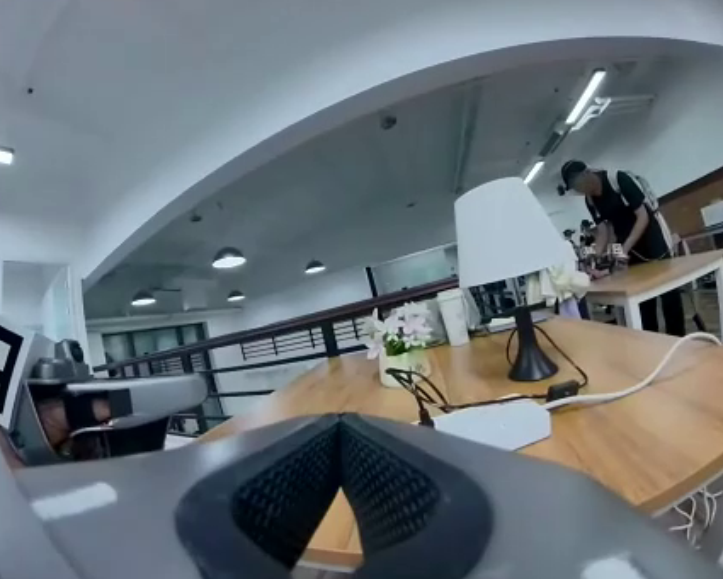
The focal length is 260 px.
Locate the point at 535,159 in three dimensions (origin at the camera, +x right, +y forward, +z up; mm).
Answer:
(3478, 4293, 2555)

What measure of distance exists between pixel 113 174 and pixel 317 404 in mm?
3161

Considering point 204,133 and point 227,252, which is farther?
point 227,252

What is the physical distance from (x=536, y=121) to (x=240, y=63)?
14.222 feet

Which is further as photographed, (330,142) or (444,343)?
(330,142)

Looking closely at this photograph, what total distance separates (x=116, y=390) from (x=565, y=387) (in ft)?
1.540

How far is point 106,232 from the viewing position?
77.08 inches

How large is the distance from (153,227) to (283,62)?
5.629ft

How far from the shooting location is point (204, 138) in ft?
5.050

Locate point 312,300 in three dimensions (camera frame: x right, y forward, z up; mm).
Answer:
(-1238, 6349, -281)

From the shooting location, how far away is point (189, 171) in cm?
157.8

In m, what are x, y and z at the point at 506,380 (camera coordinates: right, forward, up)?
(0.272, 0.437, -0.169)

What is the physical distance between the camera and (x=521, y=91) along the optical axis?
267.5 cm

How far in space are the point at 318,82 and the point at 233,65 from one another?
85.6 cm

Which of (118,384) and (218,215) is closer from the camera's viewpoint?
(118,384)

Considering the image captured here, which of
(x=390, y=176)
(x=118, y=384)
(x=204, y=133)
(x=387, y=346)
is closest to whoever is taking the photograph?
(x=118, y=384)

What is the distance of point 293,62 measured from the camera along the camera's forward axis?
135.1cm

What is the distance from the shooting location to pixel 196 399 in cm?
14.9

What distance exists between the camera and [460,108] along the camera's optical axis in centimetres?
285.9

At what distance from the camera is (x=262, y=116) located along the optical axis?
1.404m

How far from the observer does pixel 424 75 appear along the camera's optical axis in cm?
116.4

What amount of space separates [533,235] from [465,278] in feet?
0.438

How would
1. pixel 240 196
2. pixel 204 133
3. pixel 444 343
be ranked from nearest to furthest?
pixel 444 343
pixel 204 133
pixel 240 196
